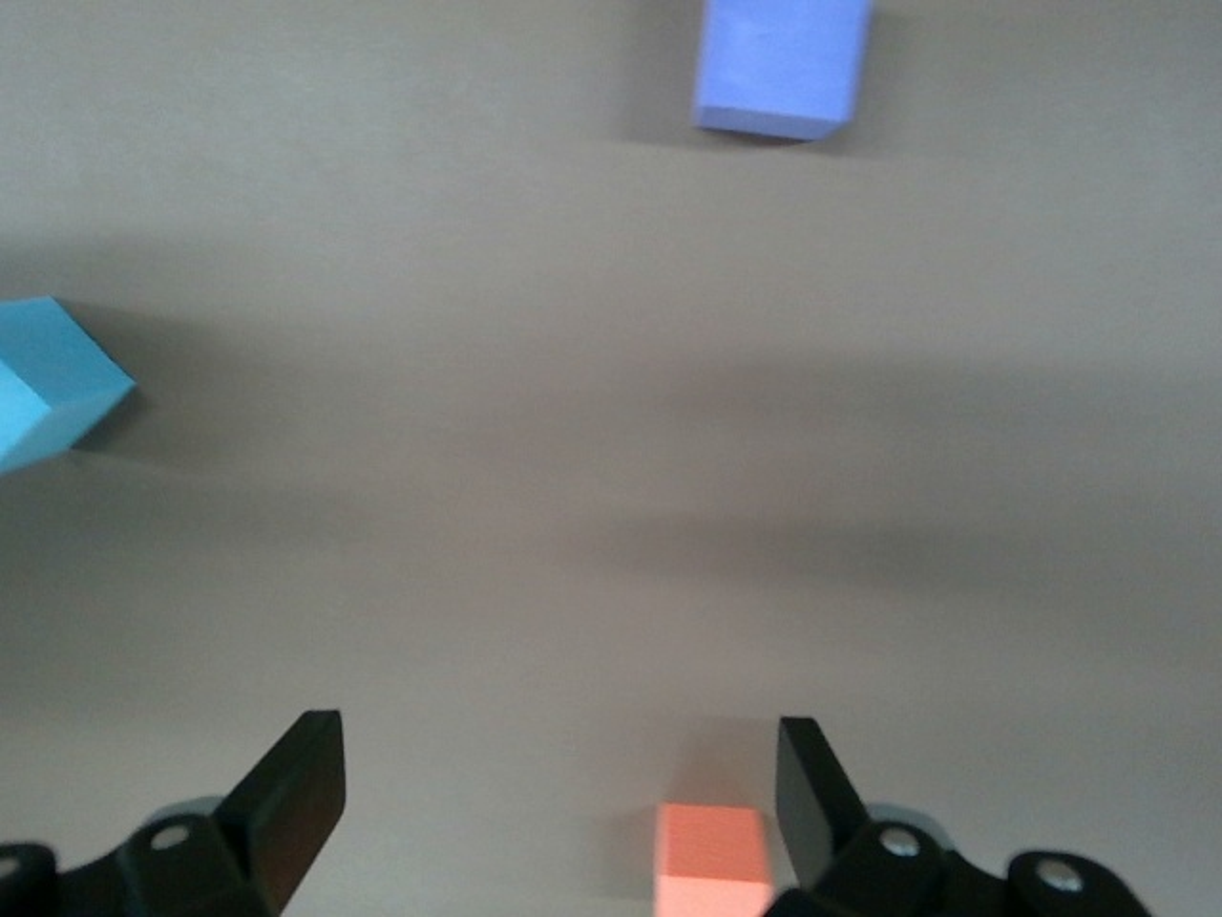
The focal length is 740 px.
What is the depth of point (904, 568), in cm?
41.3
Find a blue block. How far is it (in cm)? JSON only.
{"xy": [778, 75], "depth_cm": 29.1}
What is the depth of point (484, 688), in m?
0.45
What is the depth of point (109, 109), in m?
0.36
